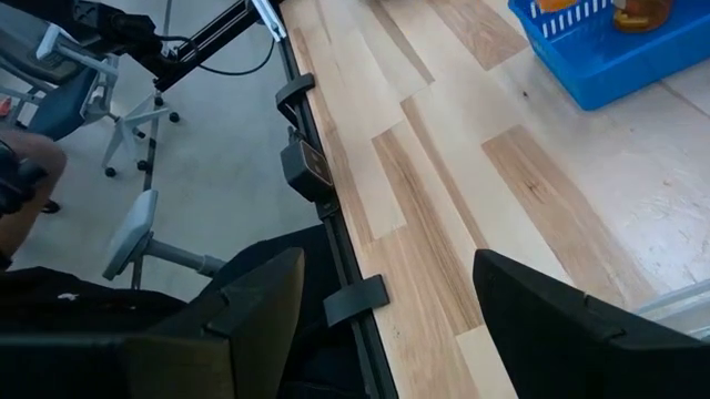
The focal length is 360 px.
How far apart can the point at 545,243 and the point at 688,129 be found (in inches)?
4.88

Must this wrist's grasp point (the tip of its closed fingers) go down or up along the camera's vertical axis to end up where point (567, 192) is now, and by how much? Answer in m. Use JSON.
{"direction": "up", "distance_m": 0.026}

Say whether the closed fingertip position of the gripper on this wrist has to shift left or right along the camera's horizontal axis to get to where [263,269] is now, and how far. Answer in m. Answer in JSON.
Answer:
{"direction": "left", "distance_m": 0.033}

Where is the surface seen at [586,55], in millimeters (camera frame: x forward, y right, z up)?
(309, 199, 127)

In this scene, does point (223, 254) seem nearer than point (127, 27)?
No

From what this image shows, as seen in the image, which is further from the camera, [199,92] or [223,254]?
[199,92]

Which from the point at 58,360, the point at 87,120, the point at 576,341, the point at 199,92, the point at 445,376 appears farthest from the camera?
the point at 199,92

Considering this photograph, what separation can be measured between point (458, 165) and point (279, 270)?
26.4 cm

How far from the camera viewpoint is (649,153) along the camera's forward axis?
0.825ft

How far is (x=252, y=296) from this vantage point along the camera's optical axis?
7.3 cm

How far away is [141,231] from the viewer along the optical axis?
0.83m

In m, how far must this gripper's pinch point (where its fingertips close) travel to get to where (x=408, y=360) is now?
0.19

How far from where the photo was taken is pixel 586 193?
0.852 feet

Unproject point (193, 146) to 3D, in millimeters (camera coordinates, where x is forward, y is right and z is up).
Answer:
(2320, -1049, 358)

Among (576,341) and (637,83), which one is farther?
(637,83)

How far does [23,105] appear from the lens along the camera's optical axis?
2.81 meters

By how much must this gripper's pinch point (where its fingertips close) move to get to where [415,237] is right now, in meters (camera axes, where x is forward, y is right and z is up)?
(0.201, 0.040, -0.012)

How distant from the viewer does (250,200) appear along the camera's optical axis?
180.0 cm

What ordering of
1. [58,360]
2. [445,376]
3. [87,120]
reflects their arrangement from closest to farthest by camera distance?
[58,360] → [445,376] → [87,120]

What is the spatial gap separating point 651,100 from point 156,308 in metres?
1.10

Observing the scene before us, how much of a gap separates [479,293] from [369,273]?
0.22 m

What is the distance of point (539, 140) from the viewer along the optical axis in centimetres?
29.5

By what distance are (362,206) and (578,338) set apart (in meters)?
0.29

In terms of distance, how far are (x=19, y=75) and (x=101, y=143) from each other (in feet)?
2.29

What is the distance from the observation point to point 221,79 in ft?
8.42

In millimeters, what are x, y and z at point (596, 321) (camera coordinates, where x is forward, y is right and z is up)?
(62, 42, -21)

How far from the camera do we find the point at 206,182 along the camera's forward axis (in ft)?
6.76
